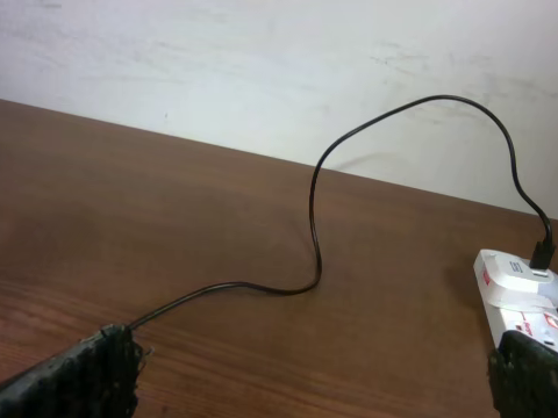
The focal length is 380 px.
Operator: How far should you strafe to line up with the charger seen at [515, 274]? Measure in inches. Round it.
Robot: 7 to the right
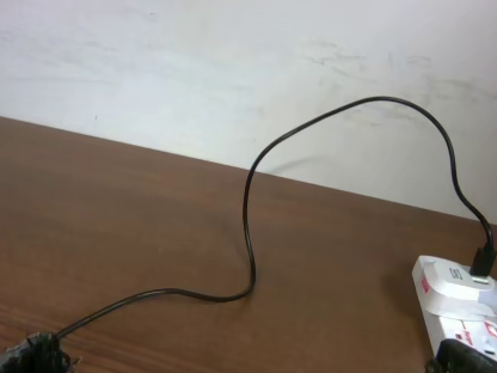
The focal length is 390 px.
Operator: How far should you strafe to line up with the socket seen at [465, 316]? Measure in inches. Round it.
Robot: 7 to the right
